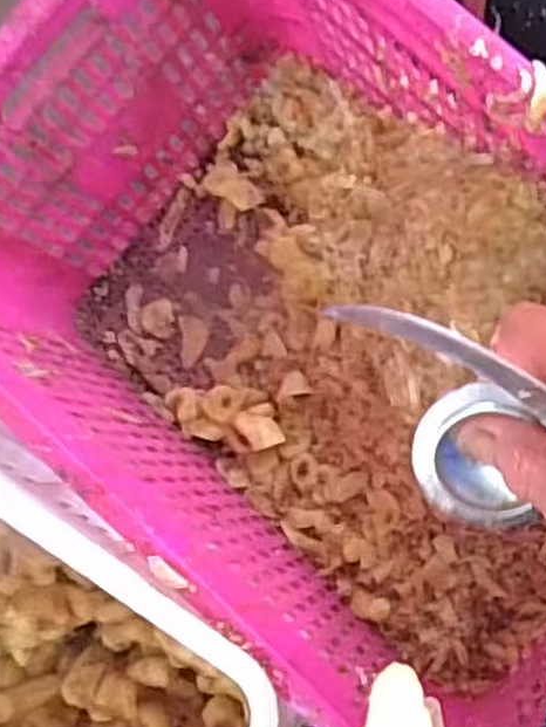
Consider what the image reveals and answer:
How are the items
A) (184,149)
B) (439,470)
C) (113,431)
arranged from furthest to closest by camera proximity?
(184,149) > (113,431) > (439,470)

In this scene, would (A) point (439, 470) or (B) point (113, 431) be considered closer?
(A) point (439, 470)

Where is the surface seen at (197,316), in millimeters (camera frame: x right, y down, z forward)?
(-63, -38, 807)

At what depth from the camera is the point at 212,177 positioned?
31.93 inches

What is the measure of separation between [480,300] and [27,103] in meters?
0.316

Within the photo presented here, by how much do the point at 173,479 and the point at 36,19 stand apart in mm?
298

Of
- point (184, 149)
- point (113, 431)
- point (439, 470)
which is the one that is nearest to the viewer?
point (439, 470)

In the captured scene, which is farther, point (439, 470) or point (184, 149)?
point (184, 149)

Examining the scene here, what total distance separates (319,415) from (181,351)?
138mm

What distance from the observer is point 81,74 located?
0.640m

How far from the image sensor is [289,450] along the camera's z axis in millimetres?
760

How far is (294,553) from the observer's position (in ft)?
2.331

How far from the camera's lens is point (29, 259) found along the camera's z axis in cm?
74.6

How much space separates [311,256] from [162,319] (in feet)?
0.482

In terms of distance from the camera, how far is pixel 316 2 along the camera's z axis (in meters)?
0.664

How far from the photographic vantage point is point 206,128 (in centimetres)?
80.5

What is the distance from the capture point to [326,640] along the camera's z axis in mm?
591

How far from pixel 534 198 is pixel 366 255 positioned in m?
0.166

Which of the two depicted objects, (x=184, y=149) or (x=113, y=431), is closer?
(x=113, y=431)

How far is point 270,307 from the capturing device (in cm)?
78.5

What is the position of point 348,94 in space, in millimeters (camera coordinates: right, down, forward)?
(65, -221, 777)

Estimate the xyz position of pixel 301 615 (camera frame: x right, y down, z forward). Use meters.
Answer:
(0.019, 0.169, 0.598)

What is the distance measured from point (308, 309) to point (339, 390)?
7.5 cm
